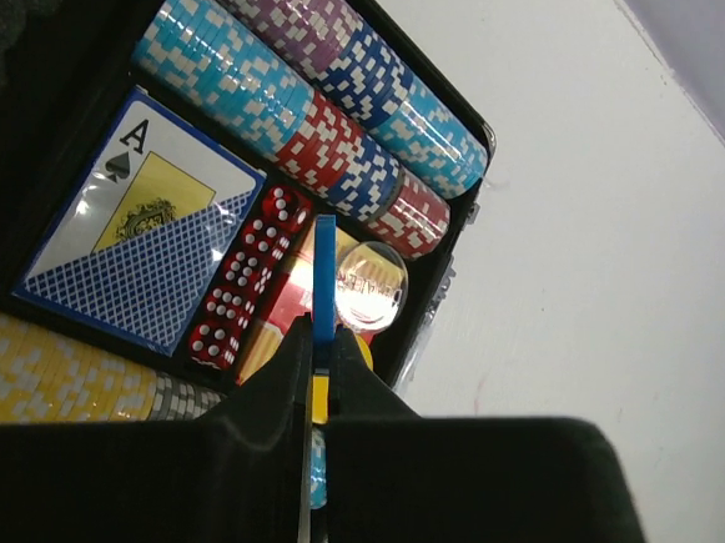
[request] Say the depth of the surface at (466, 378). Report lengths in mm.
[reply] 365
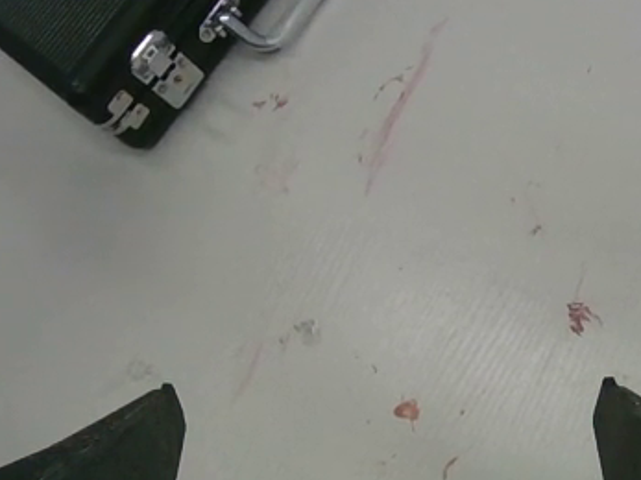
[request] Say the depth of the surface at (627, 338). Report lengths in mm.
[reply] 303
